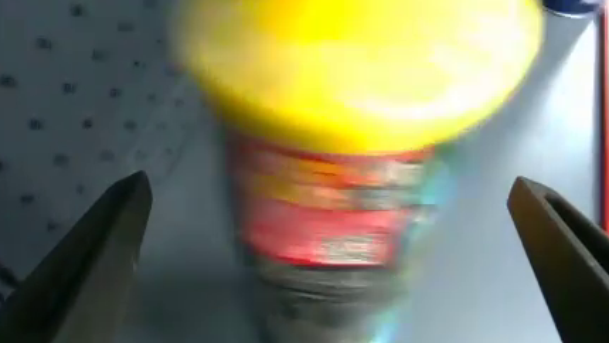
**Question:** Is the gap between the camera and the point at (381, 63) smaller than 40 mm?
a) Yes b) No
**Answer:** b

**Question:** Range to the yellow-lidded can at (342, 233)?
a) 81 mm b) 117 mm
**Answer:** b

**Question:** farther from camera: the point at (126, 53) than the point at (577, 2)?
a) No b) Yes
**Answer:** a

**Question:** What distance separates the point at (528, 98) from the camera?
a) 389 mm b) 744 mm c) 203 mm
**Answer:** a

**Question:** The point at (548, 105) or the point at (448, 227), farther from camera?
a) the point at (448, 227) b) the point at (548, 105)
**Answer:** b

**Question:** Estimate the real-world distance between the yellow-lidded can at (342, 233) and the point at (528, 98).
a) 589 mm b) 329 mm
**Answer:** b

**Question:** How far into the scene is the point at (138, 342), counting from the camera?
a) 262 mm b) 63 mm c) 128 mm
**Answer:** a

